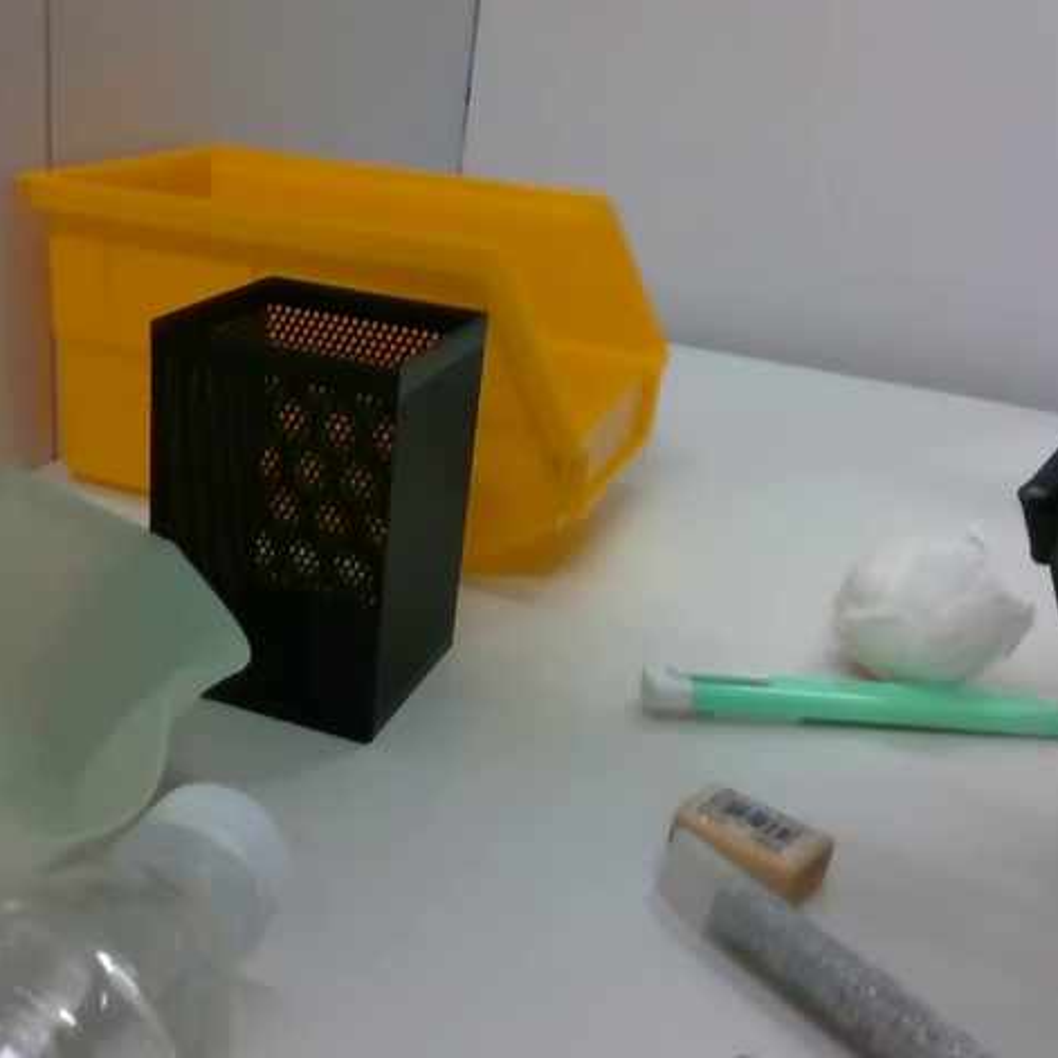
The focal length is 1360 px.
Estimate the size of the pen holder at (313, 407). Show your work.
Actual span ≈ 13.0 cm
Edge pixels: (280, 716), (323, 285)
Apparent span = √((323 − 280)² + (716 − 285)²) = 433 px
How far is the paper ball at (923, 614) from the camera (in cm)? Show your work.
Actual span ≈ 4.7 cm
Edge pixels: (852, 658), (991, 572)
Apparent span = √((991 − 852)² + (658 − 572)²) = 163 px
Distance = focal length × actual span ÷ apparent span = 1360 × 4.7 ÷ 163 = 39.2 cm
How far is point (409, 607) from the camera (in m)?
0.384
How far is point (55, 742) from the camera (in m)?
0.339
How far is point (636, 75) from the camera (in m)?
0.810
